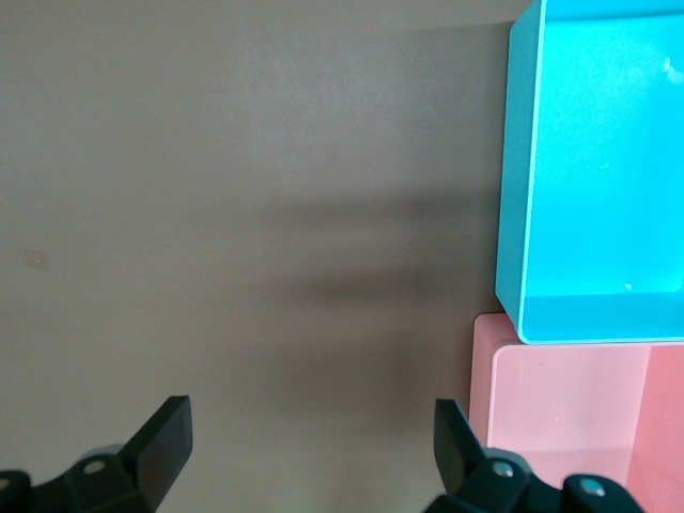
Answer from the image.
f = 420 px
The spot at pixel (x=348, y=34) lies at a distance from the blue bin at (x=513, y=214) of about 249 millimetres.
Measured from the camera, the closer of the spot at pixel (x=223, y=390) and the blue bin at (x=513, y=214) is the blue bin at (x=513, y=214).
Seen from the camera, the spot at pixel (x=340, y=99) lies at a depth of 441 millimetres.
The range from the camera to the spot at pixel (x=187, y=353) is 524 millimetres.
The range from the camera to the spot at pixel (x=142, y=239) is 486 millimetres.
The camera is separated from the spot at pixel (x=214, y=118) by 448 millimetres.
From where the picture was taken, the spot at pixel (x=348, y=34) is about 424 millimetres away.
